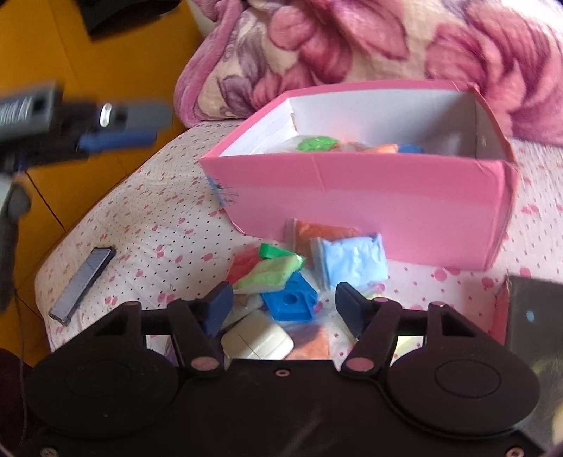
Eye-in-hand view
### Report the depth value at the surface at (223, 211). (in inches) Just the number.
13.9

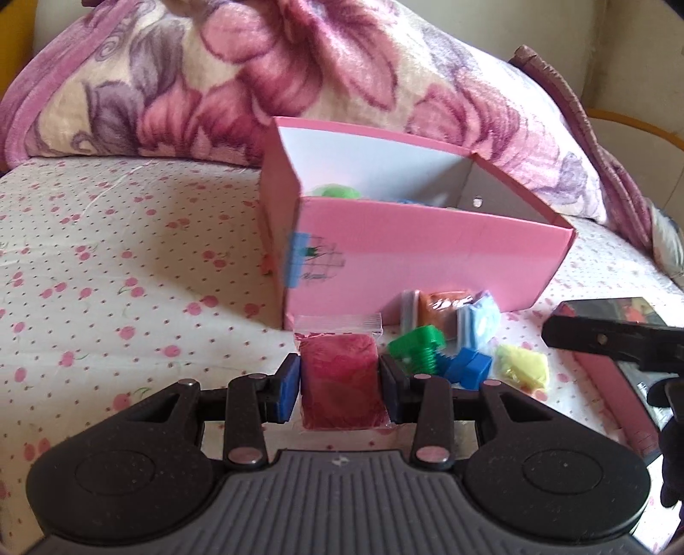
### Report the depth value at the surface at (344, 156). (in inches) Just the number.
13.9

